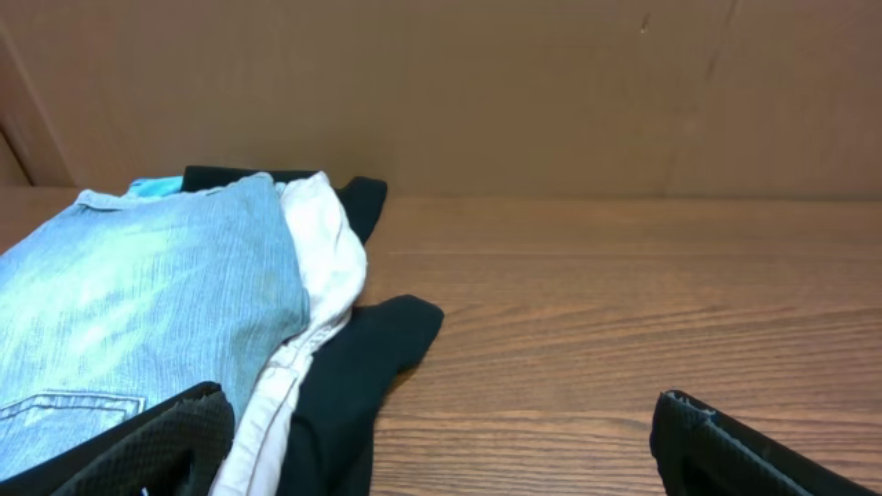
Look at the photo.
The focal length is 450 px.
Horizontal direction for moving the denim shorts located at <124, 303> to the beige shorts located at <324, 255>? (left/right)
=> Right.
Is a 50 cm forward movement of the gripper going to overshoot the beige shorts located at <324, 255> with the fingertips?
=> Yes.
